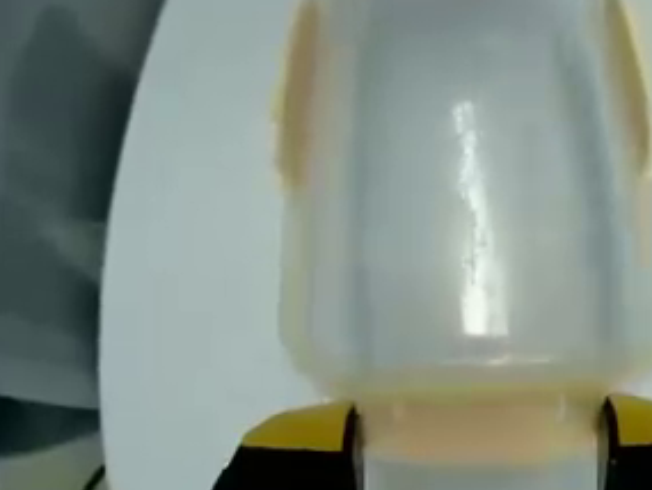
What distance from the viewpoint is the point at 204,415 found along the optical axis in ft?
0.713

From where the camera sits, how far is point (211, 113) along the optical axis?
0.261 metres

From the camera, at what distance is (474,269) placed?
193 mm

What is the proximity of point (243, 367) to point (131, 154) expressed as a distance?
0.471 feet

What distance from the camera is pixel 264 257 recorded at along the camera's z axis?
0.226m

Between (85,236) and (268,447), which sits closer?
(268,447)

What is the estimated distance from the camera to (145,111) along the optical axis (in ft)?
0.919

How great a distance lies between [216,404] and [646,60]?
26.7 cm

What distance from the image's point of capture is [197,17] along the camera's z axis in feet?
0.952

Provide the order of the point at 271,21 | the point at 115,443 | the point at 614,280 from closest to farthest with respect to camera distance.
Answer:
the point at 614,280
the point at 115,443
the point at 271,21

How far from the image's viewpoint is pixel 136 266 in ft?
0.823

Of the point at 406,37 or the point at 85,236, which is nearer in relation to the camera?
the point at 406,37

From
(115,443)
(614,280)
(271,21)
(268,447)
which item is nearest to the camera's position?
(268,447)

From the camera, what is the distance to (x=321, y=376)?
204 mm

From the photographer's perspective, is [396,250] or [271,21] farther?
[271,21]

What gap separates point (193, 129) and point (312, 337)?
0.438 ft

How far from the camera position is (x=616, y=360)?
16.4 centimetres

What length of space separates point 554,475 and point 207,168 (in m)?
0.217

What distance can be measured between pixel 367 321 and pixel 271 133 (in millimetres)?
106

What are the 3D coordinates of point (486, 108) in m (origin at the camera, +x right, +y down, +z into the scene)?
(0.071, -0.061, 0.203)

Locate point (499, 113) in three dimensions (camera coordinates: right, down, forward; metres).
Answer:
(0.077, -0.059, 0.200)

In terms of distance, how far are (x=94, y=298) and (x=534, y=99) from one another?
0.876 feet

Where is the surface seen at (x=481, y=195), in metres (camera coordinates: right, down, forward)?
(0.066, -0.021, 0.197)
